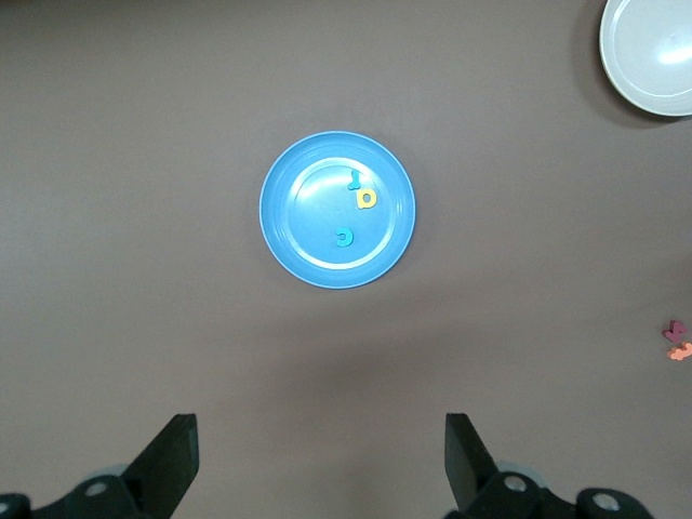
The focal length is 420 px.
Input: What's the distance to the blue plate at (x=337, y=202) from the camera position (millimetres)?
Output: 546
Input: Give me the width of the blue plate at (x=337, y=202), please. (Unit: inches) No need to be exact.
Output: 8
